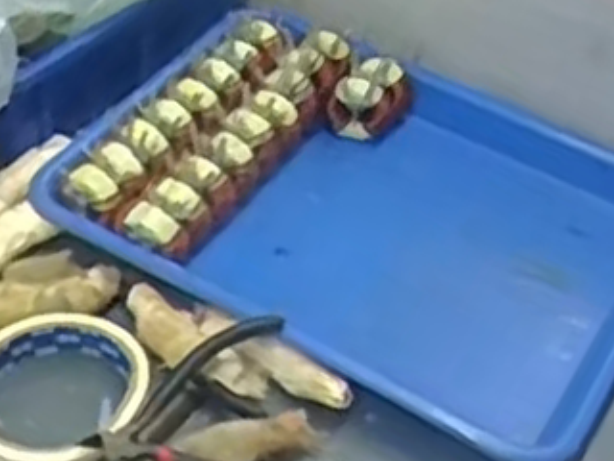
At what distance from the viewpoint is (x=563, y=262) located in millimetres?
738

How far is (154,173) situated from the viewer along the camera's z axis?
0.696 meters

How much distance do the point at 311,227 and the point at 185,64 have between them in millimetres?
130

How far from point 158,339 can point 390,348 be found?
13.0 cm

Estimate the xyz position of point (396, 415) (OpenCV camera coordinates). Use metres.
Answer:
(0.044, 0.092, 0.613)

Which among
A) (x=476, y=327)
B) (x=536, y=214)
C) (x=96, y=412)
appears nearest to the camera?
(x=96, y=412)

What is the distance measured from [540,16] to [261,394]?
0.979 feet

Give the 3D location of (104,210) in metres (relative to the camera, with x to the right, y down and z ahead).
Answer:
(-0.113, -0.011, 0.682)

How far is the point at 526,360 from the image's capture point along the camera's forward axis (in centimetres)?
67.4

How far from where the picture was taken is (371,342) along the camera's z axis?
2.242ft

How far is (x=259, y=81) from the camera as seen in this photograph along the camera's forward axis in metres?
0.759

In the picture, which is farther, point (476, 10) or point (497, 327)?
point (476, 10)

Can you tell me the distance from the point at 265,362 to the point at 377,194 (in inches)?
6.51

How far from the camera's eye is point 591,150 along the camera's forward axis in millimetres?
766

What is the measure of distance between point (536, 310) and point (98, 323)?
25.0 cm

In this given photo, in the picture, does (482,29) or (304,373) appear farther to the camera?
(482,29)

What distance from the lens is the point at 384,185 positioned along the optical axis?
2.508 ft

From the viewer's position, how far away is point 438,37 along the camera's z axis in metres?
0.812

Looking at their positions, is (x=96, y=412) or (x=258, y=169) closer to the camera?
(x=96, y=412)

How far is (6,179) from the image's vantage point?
713 millimetres

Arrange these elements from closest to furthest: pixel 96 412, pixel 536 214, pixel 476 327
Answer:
pixel 96 412
pixel 476 327
pixel 536 214

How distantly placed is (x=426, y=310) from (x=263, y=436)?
14.9cm

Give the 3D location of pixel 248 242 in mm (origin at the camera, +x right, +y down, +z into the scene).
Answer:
(-34, 7, 714)
